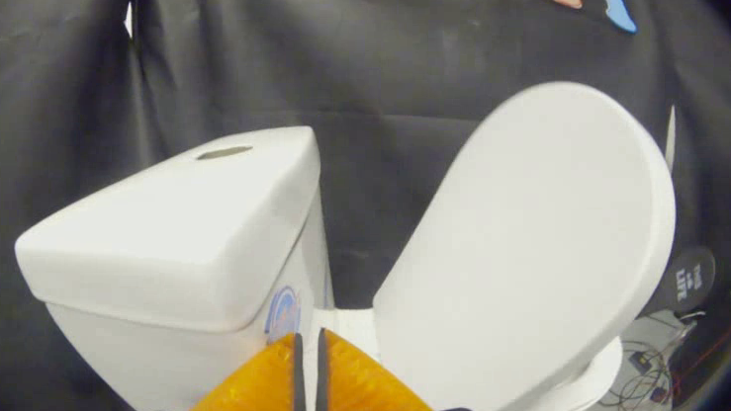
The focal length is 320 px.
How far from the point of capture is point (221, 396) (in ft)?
0.263

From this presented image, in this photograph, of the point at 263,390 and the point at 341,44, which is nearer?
the point at 263,390

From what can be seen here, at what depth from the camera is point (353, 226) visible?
2.423ft

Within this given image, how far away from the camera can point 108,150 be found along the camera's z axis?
0.477 meters

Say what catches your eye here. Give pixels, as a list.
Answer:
- white tank [174, 240]
- bowl [559, 410]

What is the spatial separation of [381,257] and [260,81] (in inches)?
21.02

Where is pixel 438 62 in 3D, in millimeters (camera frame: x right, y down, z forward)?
(164, -338, 606)

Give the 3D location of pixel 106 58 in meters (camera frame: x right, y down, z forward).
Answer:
(-0.484, -0.344, 0.417)

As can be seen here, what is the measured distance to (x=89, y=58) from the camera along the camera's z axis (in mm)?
376

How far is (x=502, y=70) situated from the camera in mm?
616

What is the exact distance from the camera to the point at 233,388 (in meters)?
0.086

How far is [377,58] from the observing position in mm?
597

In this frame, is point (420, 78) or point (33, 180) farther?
point (420, 78)

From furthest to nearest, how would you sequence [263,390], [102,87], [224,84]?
[224,84] → [102,87] → [263,390]

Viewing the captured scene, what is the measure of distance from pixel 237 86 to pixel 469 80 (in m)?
0.486

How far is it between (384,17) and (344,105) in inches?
9.43

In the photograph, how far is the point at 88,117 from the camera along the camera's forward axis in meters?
0.416

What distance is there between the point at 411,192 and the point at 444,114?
207 millimetres
